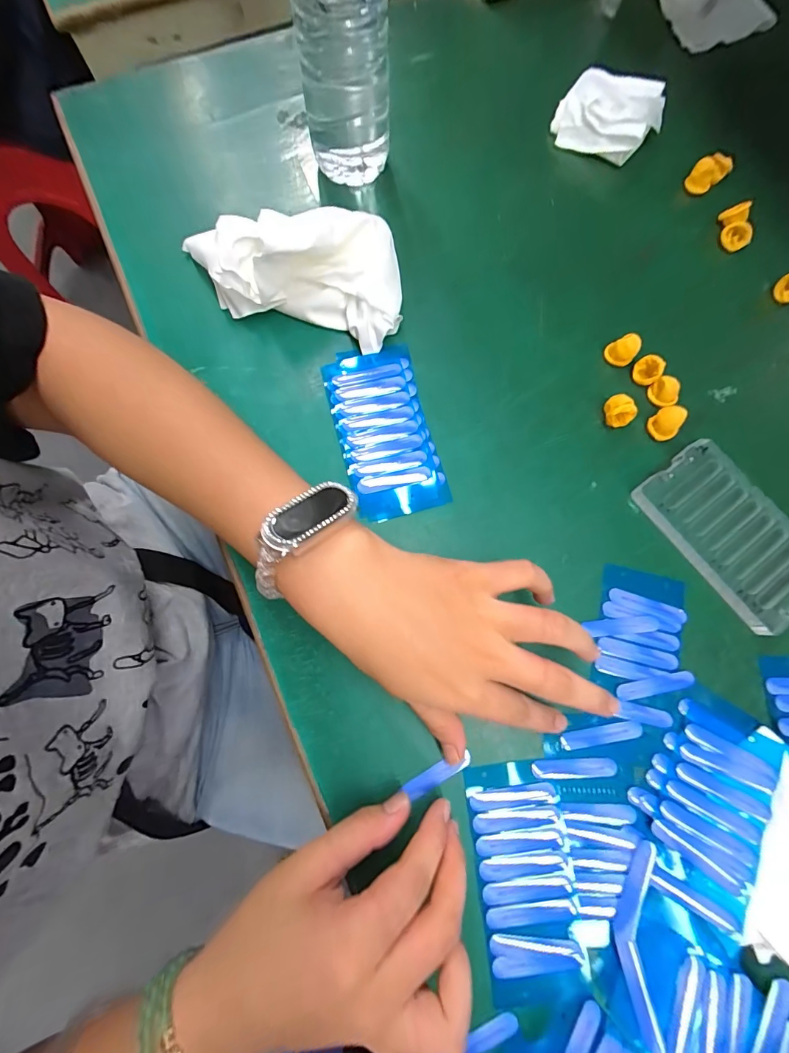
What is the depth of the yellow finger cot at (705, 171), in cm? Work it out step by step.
Edge pixels: (686, 193), (729, 155)
Real span ≈ 4.9 cm
Span in the image = sqrt((729 - 686)^2 + (193 - 155)^2) = 57 px
Focal length ≈ 410 px
Depth = focal length * real span / span in the image = 410 * 4.9 / 57 = 35.2 cm
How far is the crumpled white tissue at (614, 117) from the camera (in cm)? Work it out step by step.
Edge pixels: (559, 101), (659, 132)
Real span ≈ 9.0 cm
Span in the image = sqrt((659 - 559)^2 + (132 - 101)^2) = 105 px
Depth = focal length * real span / span in the image = 410 * 9.0 / 105 = 35.1 cm
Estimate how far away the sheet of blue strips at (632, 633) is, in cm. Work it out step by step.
Edge pixels: (638, 571), (638, 702)
Real span ≈ 8.5 cm
Span in the image = 702 - 571 = 131 px
Depth = focal length * real span / span in the image = 410 * 8.5 / 131 = 26.6 cm
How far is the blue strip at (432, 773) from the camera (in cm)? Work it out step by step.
Edge pixels: (406, 795), (470, 754)
Real span ≈ 4.6 cm
Span in the image = sqrt((470 - 406)^2 + (795 - 754)^2) = 76 px
Depth = focal length * real span / span in the image = 410 * 4.6 / 76 = 24.8 cm
